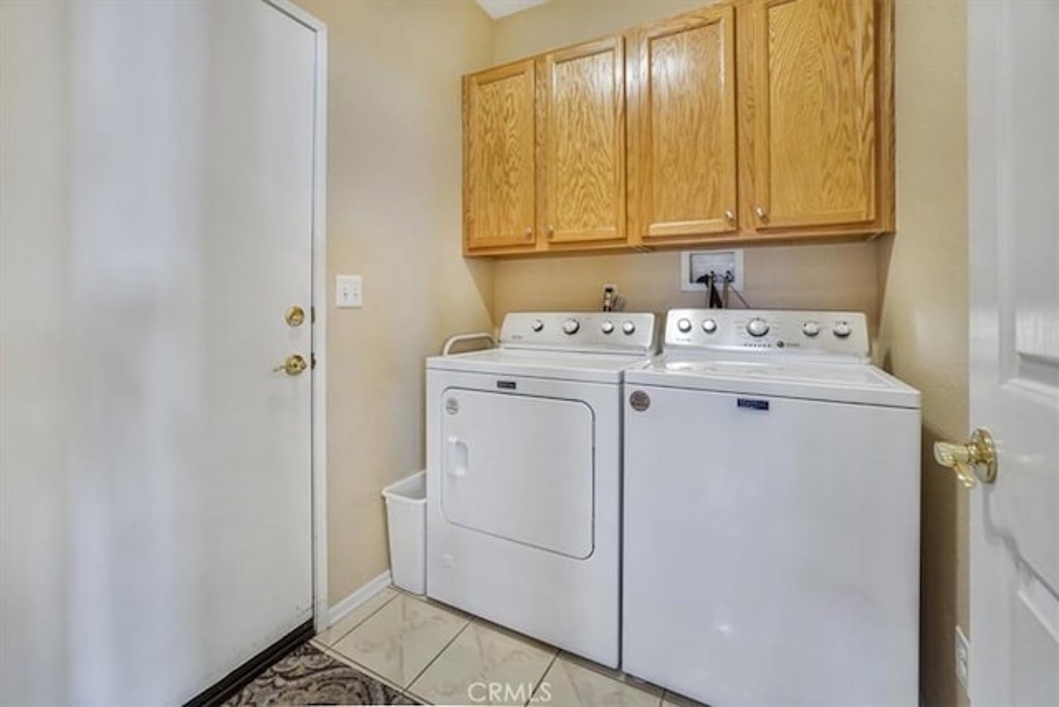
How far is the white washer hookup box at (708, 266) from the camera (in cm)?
201.0
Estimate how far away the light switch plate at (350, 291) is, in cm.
169.2
